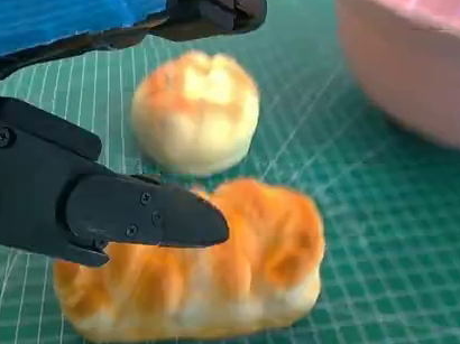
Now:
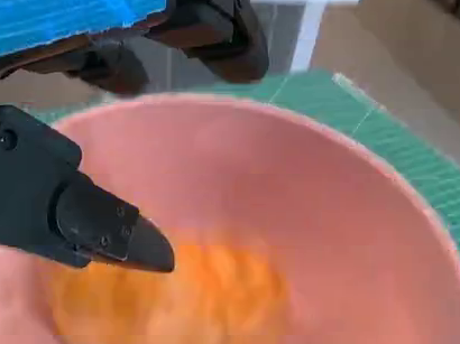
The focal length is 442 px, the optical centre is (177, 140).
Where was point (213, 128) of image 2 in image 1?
out of view
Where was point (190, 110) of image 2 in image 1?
out of view
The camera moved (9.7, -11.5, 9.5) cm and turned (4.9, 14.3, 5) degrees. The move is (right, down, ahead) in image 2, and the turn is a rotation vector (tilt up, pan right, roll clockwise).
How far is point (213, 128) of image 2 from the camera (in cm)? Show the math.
Match in image 1: out of view, so can't triangulate
Depth by eye ~ 25.1 cm
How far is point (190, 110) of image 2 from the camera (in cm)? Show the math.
Match in image 1: out of view, so can't triangulate
Depth by eye ~ 24.7 cm
